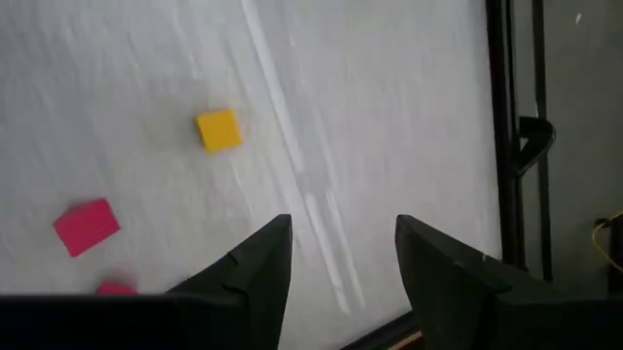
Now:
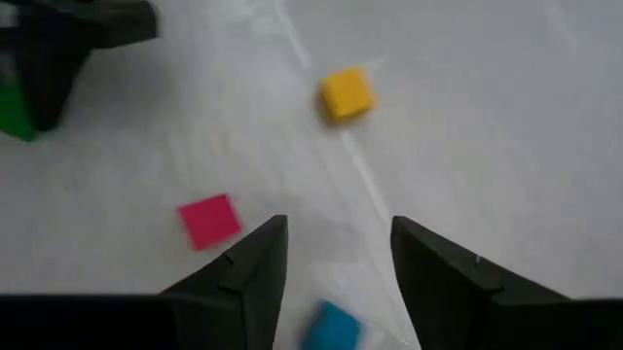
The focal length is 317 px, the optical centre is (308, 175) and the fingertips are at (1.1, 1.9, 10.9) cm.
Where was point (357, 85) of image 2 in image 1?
[230, 125]
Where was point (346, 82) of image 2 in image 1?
[219, 122]
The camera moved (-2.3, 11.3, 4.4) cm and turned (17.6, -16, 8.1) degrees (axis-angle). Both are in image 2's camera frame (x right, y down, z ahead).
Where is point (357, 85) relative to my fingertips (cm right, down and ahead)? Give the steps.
Same point in image 1: (230, 125)
Lens distortion: small
Corrected for the turn = (230, 125) rotated by (-17.6, 16, -8.1) degrees = (321, 228)
Shift in y = 228 − 85 = 143 px
Pixels from centre = 228 − 175 = 53 px
Depth = (focal length × move down − pixels from centre × move ahead) ÷ shift = (317 × 11.3 − 53 × 4.4) ÷ 143 = (3582.1 − 233.2) ÷ 143 = 3348.9 ÷ 143 = 23.4 cm
Right of the camera = (x − centre x) × depth ÷ focal length = (357 − 308) × 23.4 ÷ 317 = 3.6 cm
Down from the camera = (y − centre y) × depth ÷ focal length = (85 − 175) × 23.4 ÷ 317 = -6.6 cm
From the fingertips = (right, down, depth) − fingertips = (3.6, -6.6, 23.4) − (1.1, 1.9, 10.9) = (2.5, -8.5, 12.5) cm
Would the fingertips close on that exact spot? no
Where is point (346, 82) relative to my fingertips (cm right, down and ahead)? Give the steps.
Same point in image 1: (219, 122)
Lens distortion: small
Corrected for the turn = (219, 122) rotated by (-17.6, 16, -8.1) degrees = (311, 227)
Shift in y = 227 − 82 = 145 px
Pixels from centre = 227 − 175 = 52 px
Depth = (focal length × move down − pixels from centre × move ahead) ÷ shift = (317 × 11.3 − 52 × 4.4) ÷ 145 = (3582.1 − 228.8) ÷ 145 = 3353.3 ÷ 145 = 23.1 cm
Right of the camera = (x − centre x) × depth ÷ focal length = (346 − 308) × 23.1 ÷ 317 = 2.8 cm
Down from the camera = (y − centre y) × depth ÷ focal length = (82 − 175) × 23.1 ÷ 317 = -6.8 cm
From the fingertips = (right, down, depth) − fingertips = (2.8, -6.8, 23.1) − (1.1, 1.9, 10.9) = (1.7, -8.7, 12.2) cm
Would the fingertips close on that exact spot? no
